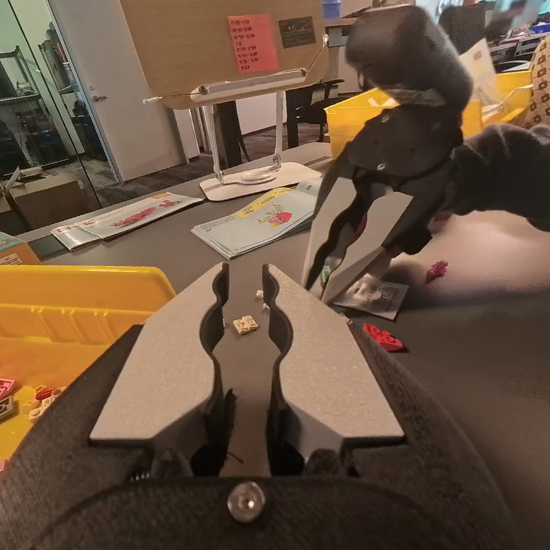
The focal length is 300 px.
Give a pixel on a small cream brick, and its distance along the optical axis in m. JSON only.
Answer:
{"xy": [244, 325], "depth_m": 0.250}

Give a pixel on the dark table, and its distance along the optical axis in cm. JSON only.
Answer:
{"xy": [473, 404], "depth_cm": 18.3}

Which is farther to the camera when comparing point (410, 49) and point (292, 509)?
point (410, 49)

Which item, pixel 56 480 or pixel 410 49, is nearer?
pixel 56 480

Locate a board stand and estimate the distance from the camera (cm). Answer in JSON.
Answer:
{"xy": [241, 87], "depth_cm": 51.2}

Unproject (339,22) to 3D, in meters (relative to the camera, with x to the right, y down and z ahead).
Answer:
(0.397, -1.648, 2.172)

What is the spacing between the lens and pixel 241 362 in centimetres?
22.0

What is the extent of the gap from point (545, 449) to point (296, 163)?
0.640 meters

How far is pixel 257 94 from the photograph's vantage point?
54.1cm

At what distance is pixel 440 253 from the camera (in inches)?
12.99

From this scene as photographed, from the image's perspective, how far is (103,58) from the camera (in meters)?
3.300

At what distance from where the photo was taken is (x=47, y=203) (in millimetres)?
2315

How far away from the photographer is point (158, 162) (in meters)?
4.019

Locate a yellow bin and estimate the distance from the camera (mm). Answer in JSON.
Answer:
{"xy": [28, 288], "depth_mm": 161}

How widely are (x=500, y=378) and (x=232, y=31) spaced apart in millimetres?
593

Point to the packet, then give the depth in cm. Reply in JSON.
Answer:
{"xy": [372, 296], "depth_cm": 27.6}

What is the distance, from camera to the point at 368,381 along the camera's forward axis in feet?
0.253

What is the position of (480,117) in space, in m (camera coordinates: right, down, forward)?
(0.292, -0.223, 0.485)

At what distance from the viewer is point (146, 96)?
3703mm

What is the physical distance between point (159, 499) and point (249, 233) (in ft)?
1.252

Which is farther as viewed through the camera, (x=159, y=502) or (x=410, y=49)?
(x=410, y=49)

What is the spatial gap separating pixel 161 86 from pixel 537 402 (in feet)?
1.857
